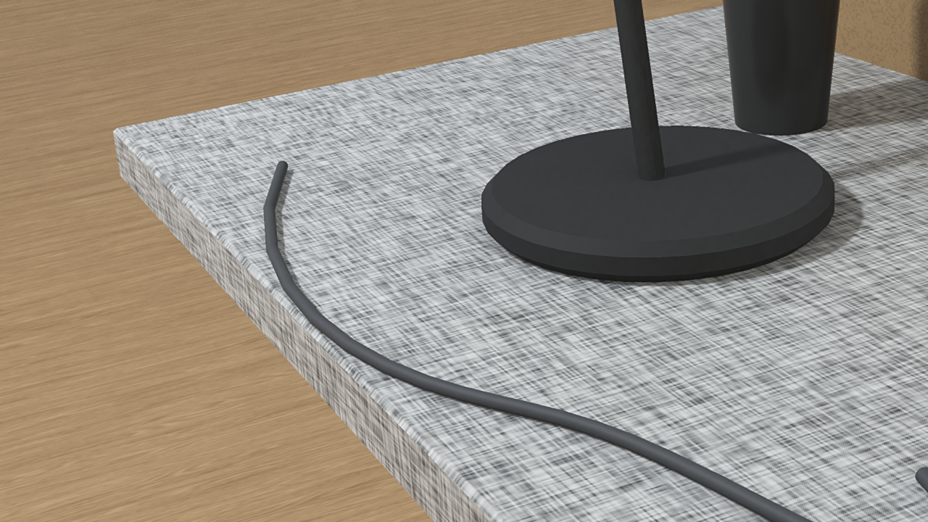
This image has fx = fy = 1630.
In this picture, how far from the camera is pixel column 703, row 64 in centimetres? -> 93.1 cm
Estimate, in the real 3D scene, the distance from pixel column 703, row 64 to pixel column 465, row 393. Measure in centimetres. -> 41.7 cm
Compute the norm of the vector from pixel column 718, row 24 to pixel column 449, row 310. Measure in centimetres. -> 42.9 cm
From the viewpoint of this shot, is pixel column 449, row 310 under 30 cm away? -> No
